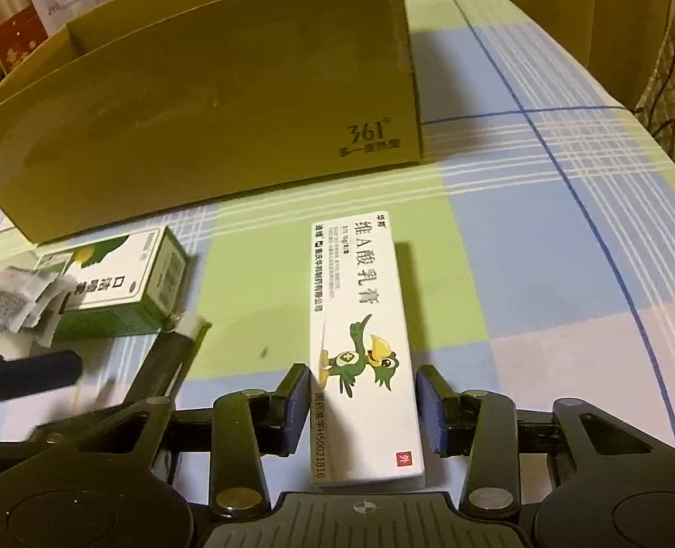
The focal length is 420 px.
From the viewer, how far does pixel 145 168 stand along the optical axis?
0.255 meters

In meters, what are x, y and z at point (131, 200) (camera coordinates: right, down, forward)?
(-0.146, -0.052, 0.278)

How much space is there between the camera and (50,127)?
0.720ft

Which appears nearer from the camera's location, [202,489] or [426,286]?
[202,489]

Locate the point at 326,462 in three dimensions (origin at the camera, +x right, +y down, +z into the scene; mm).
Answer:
(-4, 55, 117)

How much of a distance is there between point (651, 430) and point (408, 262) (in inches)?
5.62

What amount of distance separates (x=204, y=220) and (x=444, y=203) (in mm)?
154

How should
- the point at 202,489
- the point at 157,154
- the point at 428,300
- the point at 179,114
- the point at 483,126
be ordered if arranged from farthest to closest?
the point at 483,126, the point at 157,154, the point at 179,114, the point at 428,300, the point at 202,489

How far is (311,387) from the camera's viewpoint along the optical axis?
0.435 ft

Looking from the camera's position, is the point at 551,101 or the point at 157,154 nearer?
the point at 157,154

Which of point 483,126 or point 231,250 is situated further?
point 483,126

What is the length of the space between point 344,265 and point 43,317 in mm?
166

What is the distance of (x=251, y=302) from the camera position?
224 mm

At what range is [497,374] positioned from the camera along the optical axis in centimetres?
16.9

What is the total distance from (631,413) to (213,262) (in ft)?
0.758

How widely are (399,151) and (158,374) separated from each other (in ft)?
0.609

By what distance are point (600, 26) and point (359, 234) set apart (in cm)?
79.4

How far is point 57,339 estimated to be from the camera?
0.763 ft

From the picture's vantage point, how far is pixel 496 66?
321 millimetres

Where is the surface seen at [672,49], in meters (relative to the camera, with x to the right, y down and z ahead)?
(0.586, -0.402, 0.510)

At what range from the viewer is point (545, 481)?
0.404 feet

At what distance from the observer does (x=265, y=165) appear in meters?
0.259

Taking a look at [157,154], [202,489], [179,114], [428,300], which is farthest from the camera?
[157,154]
